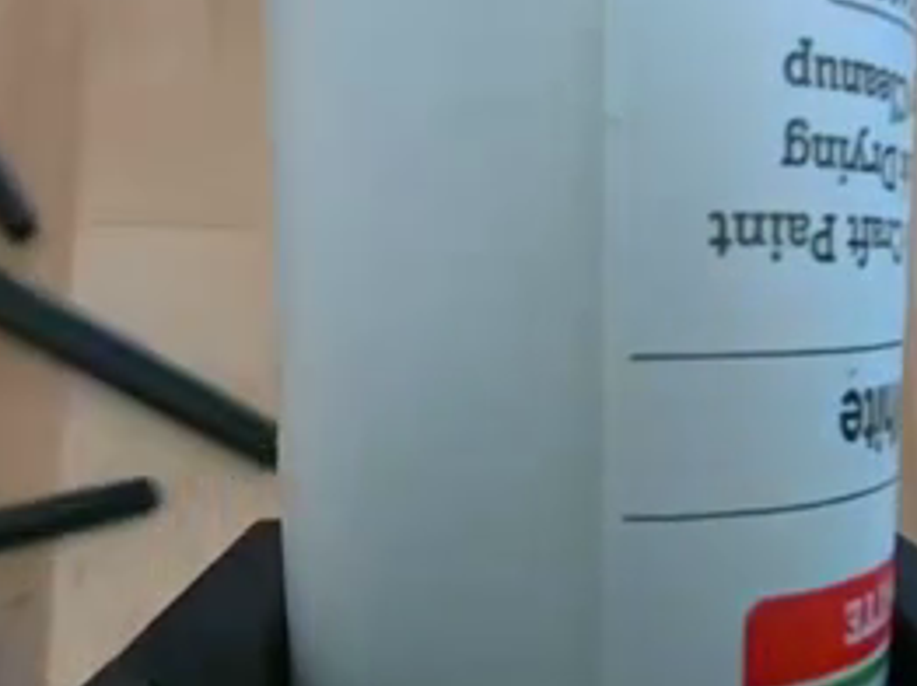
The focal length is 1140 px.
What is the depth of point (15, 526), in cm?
15.3
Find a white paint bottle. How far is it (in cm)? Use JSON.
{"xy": [586, 348], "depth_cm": 6.6}
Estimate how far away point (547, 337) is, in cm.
6.6
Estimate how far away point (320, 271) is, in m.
0.073
